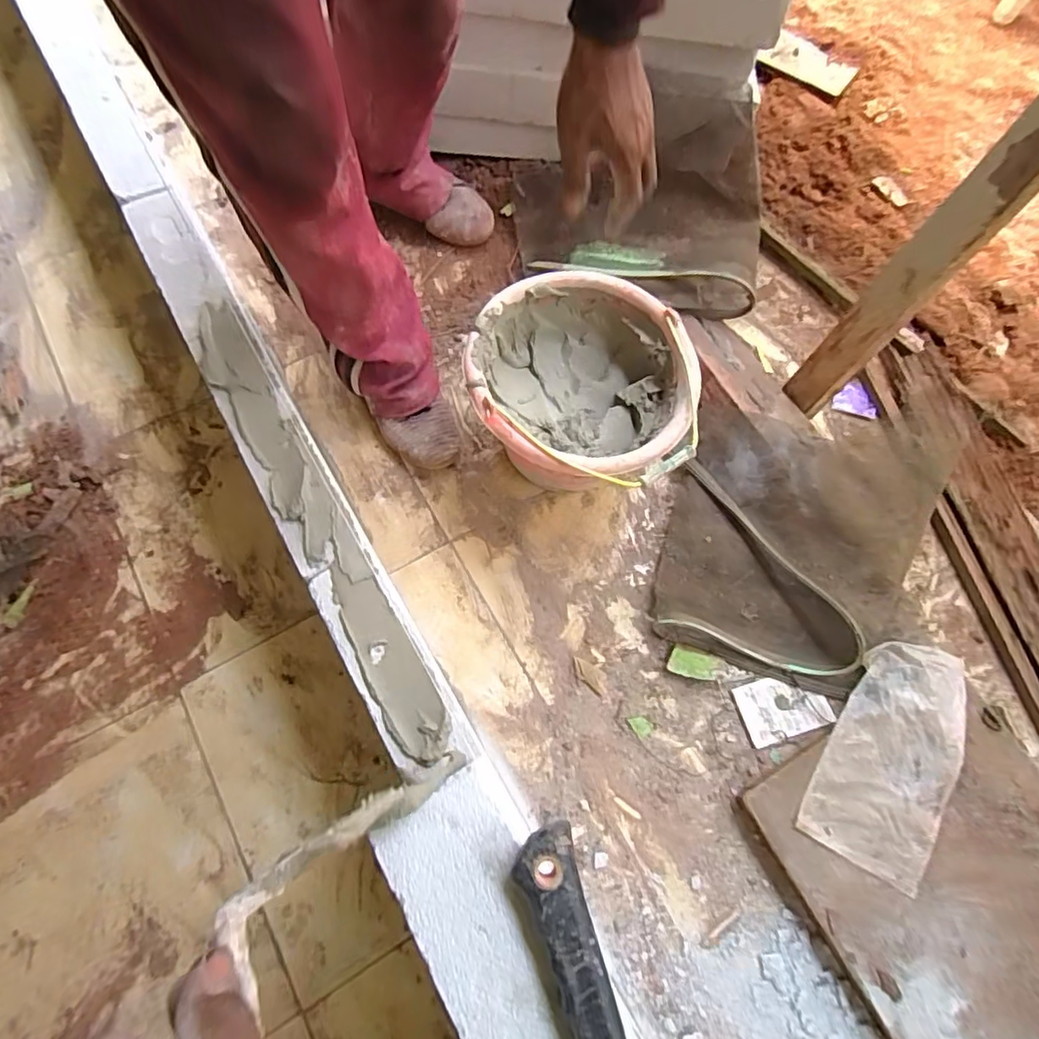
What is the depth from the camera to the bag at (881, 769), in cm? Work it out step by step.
Edge pixels: (938, 649), (856, 866)
Real size across the view ≈ 28.2 cm
Apparent size = sqrt((938 - 856)^2 + (866 - 649)^2) = 232 px
Focal length ≈ 580 px
Depth = focal length * real size / apparent size = 580 * 28.2 / 232 = 70.5 cm
